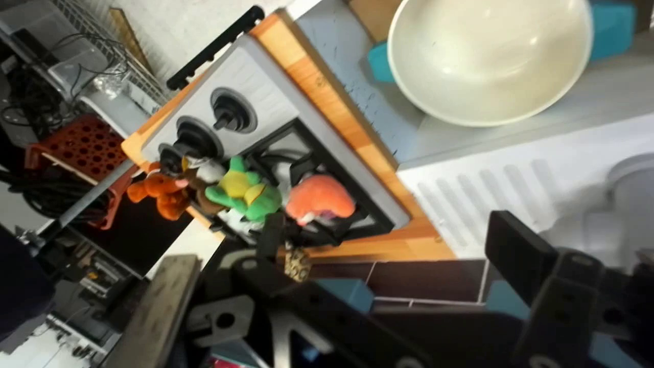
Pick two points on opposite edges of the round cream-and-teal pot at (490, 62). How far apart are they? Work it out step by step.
Actual size ≈ 14.5 cm
Edges: (370, 63), (587, 63)
Apparent size = 587 - 370 = 217 px
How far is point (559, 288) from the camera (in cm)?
8.9
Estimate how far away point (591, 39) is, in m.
0.219
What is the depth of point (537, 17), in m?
0.258
